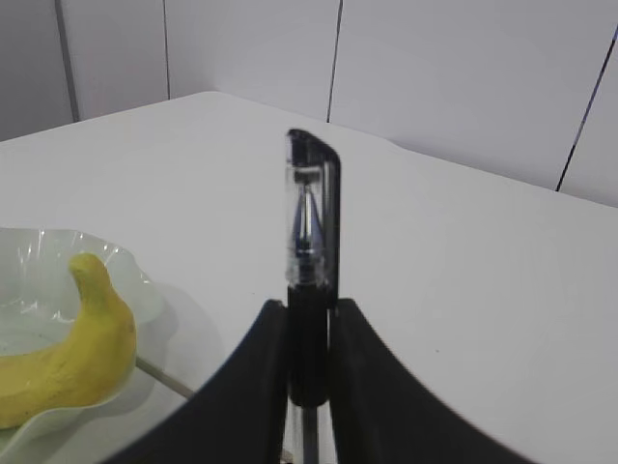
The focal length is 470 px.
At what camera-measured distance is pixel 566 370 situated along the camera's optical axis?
376 millimetres

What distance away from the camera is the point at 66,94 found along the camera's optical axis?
50.78 inches

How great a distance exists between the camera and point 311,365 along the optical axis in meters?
0.114

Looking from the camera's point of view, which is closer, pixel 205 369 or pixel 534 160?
pixel 205 369

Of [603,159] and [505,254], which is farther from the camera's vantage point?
[603,159]

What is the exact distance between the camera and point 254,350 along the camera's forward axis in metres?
0.091

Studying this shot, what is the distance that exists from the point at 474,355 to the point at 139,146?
0.550 meters

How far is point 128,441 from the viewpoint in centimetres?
29.6

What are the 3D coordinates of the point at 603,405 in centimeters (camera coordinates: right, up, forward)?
(21.4, -14.0, 34.8)

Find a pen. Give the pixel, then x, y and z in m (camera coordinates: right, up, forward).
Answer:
(310, 289), at (0.000, -0.018, 0.111)

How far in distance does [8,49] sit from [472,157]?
108.7 cm

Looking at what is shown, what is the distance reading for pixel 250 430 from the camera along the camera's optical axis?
6.7 centimetres

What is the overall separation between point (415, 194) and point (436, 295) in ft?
0.733

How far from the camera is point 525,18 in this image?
66.1 cm

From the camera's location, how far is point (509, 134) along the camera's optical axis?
728mm

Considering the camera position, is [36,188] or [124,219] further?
[36,188]

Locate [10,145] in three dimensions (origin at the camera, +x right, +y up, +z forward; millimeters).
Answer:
(-423, 96, 673)

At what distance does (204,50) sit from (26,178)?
534mm
